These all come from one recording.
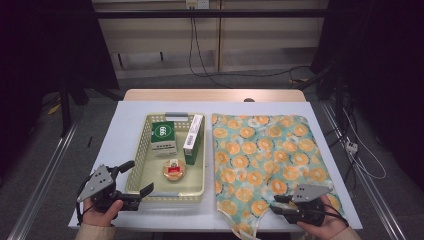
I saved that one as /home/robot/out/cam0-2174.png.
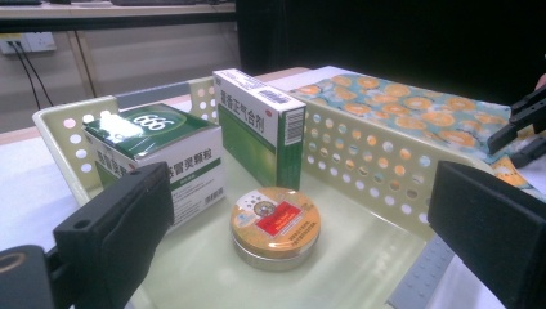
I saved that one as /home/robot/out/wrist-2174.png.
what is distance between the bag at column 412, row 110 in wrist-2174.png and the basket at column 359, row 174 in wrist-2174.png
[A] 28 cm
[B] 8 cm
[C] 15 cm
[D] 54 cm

[A] 28 cm

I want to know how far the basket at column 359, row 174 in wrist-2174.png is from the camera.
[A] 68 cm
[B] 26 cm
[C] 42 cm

[B] 26 cm

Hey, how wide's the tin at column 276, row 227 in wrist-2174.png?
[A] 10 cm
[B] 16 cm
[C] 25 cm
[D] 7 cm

[D] 7 cm

